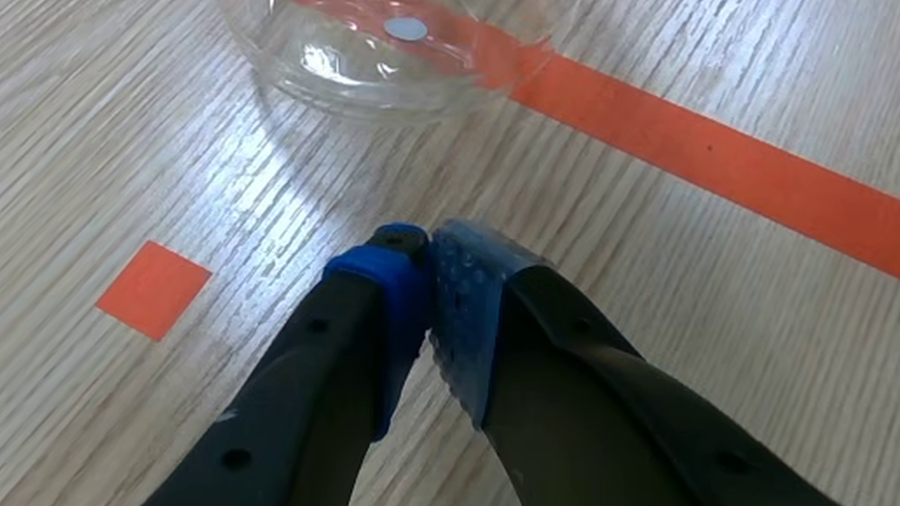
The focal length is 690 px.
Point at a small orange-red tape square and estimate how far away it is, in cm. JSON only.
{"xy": [157, 281], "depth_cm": 16.2}
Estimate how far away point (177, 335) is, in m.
0.155
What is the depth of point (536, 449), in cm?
9.6
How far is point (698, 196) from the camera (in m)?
0.160
